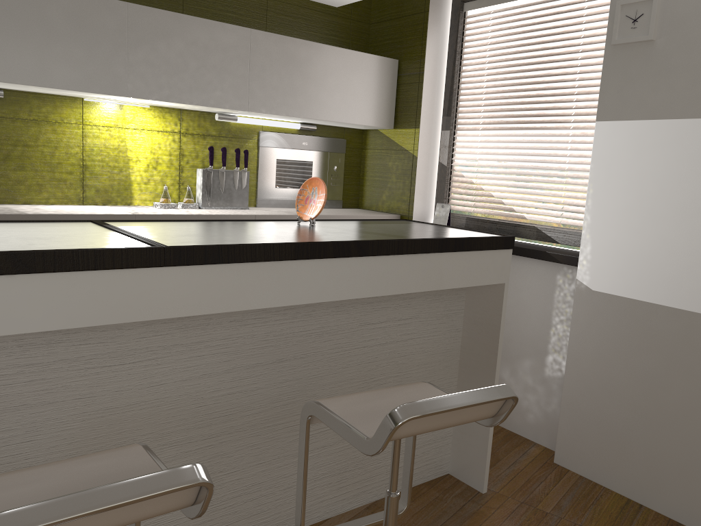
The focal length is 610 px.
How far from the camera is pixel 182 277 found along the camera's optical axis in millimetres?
1640

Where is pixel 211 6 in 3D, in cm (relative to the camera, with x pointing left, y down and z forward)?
(78, -144, 341)

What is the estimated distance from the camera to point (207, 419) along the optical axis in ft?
6.53

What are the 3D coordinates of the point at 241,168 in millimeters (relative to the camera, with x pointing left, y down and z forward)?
(663, -576, 3686)

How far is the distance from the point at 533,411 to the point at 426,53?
85.9 inches

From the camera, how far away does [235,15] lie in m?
3.51

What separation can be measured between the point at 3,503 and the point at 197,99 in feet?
7.85

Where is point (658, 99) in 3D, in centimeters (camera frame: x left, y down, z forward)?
(-128, -68, 251)

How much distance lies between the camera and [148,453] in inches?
51.0

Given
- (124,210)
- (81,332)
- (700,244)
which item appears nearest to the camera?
(81,332)

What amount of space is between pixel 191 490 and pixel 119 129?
8.52 ft

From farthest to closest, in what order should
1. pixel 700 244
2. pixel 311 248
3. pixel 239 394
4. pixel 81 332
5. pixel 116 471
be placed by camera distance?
pixel 700 244
pixel 239 394
pixel 311 248
pixel 81 332
pixel 116 471

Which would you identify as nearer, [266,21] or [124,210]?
[124,210]

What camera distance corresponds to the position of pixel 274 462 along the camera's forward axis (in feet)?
7.17

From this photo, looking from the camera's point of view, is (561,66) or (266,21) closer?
(561,66)

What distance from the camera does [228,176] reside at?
11.4 ft

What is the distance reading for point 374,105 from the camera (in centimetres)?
381

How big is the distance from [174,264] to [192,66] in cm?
179

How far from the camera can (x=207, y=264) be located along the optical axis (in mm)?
1672

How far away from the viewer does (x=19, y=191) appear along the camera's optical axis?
2980 mm

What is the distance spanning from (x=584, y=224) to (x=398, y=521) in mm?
1544

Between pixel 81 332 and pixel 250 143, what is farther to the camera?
pixel 250 143

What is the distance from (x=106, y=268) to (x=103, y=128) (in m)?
1.93
